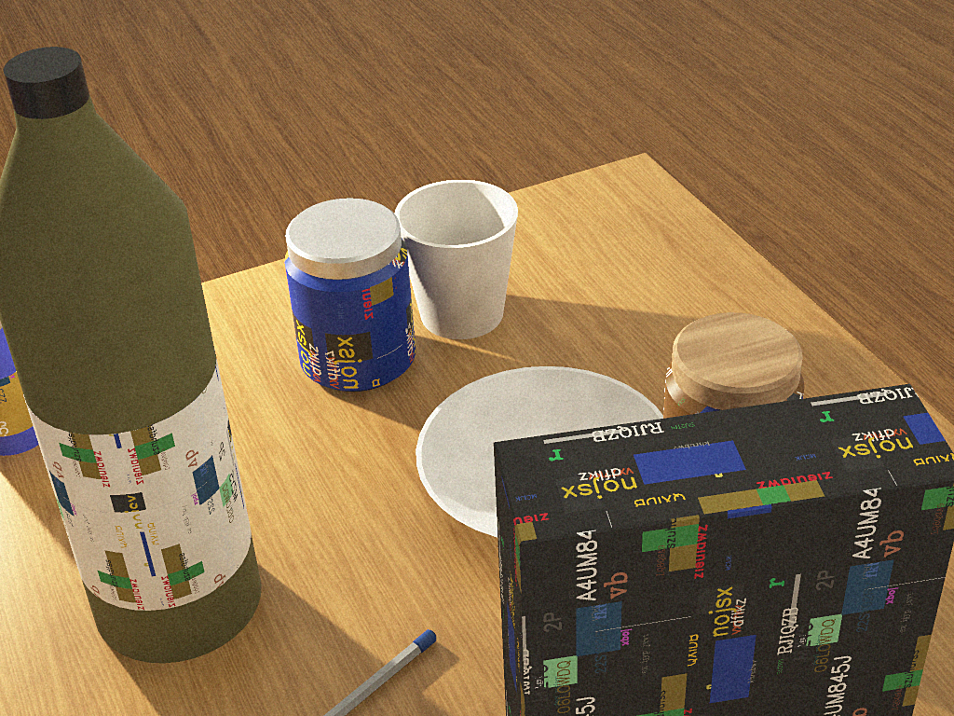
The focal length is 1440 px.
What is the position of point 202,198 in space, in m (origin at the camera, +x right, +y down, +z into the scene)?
(-0.503, -0.293, 2.636)

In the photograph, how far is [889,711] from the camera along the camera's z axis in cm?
59.7

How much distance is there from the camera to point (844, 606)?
0.549 m

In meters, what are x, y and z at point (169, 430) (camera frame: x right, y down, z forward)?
(-0.137, 0.032, 0.640)

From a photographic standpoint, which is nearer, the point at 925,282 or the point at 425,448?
the point at 425,448

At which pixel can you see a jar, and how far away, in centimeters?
[350, 294], 83.2 centimeters

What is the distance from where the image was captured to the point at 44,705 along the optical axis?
2.327 ft

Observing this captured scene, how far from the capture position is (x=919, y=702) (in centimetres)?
68.9

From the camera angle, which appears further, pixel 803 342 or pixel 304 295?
pixel 803 342

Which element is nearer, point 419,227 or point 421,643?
point 421,643

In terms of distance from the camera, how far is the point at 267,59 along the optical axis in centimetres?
305.4

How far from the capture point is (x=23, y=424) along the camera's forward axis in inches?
33.26

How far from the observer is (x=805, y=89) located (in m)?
2.859

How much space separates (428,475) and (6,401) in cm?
25.1

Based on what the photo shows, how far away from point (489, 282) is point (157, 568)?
11.87 inches

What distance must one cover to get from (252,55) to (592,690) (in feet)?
8.798

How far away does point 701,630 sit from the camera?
0.544m

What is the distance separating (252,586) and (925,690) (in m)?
0.338
